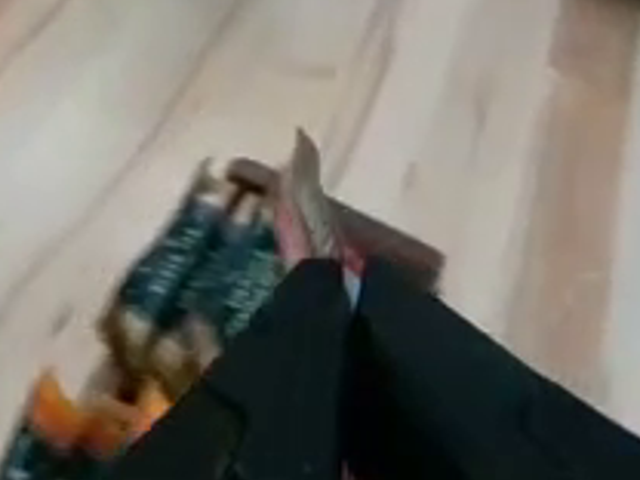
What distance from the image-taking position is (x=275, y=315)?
0.091 meters

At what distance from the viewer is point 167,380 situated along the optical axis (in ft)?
0.799

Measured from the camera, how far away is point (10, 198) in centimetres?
33.7

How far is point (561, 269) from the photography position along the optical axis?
15.55 inches

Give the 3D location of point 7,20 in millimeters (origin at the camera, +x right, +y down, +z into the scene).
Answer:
(-125, -88, 385)

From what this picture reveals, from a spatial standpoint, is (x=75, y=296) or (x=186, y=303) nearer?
(x=186, y=303)

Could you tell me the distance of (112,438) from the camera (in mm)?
227

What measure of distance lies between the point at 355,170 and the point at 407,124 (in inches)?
1.57

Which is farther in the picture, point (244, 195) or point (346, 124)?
point (346, 124)

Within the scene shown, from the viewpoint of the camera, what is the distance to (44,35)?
387 millimetres

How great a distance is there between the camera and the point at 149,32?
40.4 centimetres

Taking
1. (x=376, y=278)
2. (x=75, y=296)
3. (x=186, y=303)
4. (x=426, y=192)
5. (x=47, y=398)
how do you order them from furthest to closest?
1. (x=426, y=192)
2. (x=75, y=296)
3. (x=186, y=303)
4. (x=47, y=398)
5. (x=376, y=278)

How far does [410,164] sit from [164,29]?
11.6 centimetres

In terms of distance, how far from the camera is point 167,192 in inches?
14.16

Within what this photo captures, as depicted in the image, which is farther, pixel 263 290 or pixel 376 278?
pixel 263 290

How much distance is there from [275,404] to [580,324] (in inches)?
12.78

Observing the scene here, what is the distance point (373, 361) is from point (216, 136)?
0.305 meters

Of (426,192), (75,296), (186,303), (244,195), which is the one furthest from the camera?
(426,192)

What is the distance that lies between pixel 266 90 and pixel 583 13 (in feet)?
0.631

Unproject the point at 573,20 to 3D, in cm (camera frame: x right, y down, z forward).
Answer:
(12.7, -11.1, 49.9)

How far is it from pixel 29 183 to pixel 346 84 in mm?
145

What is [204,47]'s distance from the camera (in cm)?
40.9

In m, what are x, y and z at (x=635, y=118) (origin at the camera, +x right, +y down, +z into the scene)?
(0.144, -0.057, 0.465)
